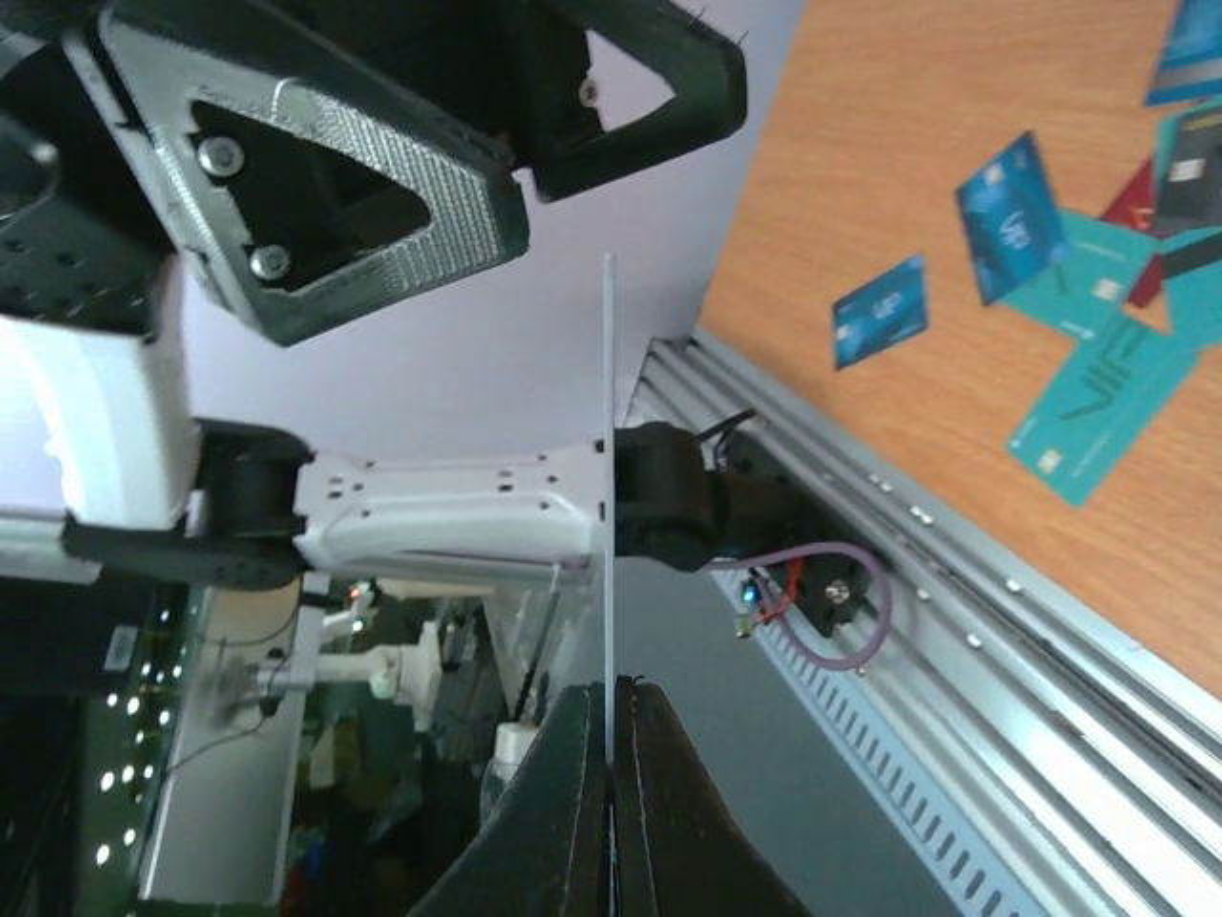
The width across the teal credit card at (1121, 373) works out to 5cm.
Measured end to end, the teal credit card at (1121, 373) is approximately 8cm.
